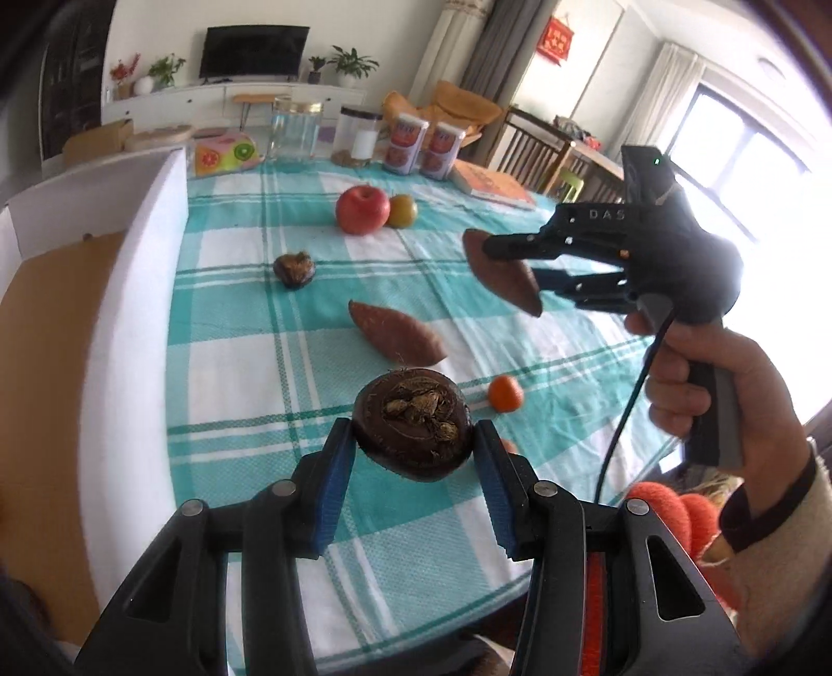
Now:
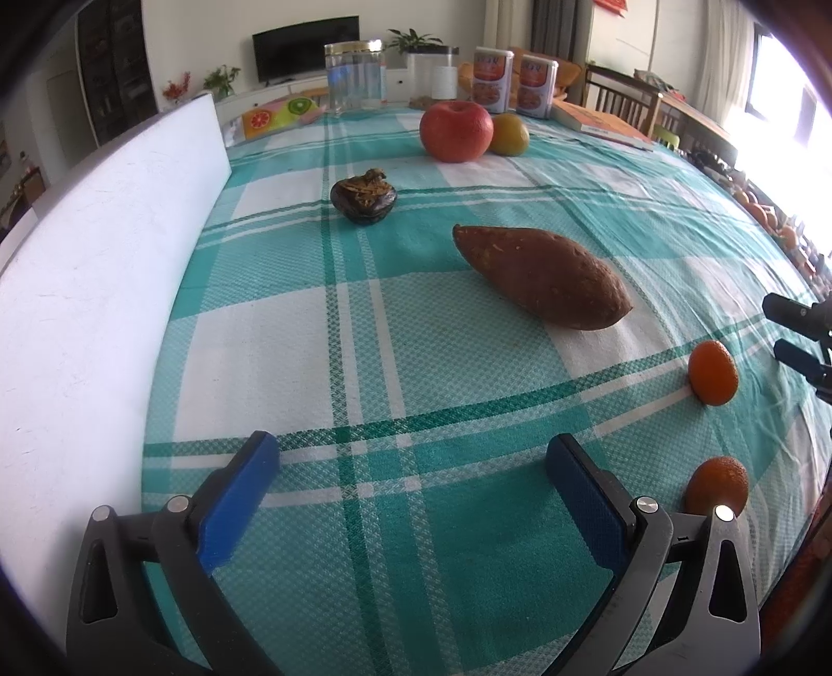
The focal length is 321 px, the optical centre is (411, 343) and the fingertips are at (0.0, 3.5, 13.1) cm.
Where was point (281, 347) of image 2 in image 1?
[250, 369]
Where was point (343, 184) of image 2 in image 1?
[282, 261]
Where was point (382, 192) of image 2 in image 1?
[307, 269]
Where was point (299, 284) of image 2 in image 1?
[256, 330]
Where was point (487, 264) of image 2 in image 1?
[365, 329]
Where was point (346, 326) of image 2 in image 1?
[287, 359]
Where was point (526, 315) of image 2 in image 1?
[385, 358]
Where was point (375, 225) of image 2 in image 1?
[300, 290]
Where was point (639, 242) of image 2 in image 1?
[479, 305]
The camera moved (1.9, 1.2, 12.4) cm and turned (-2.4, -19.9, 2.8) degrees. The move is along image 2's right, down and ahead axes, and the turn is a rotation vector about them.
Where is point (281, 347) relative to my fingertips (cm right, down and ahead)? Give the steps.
Same point in image 1: (250, 369)
Lens distortion: too large to triangulate
Depth by eye ≈ 13.6 cm
Right of the camera ≈ -5.9 cm
Down from the camera ≈ 0.1 cm
Offset = (right, down, depth) − fingertips = (-5.9, 0.1, 13.6) − (0.0, 3.5, 13.1) = (-5.9, -3.4, 0.5) cm
Between the fingers? no
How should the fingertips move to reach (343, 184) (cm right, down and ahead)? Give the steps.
Same point in image 1: (282, 261)
Lens distortion: too large to triangulate
Depth by eye ≈ 18.2 cm
Right of the camera ≈ -4.3 cm
Down from the camera ≈ -10.0 cm
Offset = (right, down, depth) − fingertips = (-4.3, -10.0, 18.2) − (0.0, 3.5, 13.1) = (-4.3, -13.5, 5.1) cm
Between the fingers? no
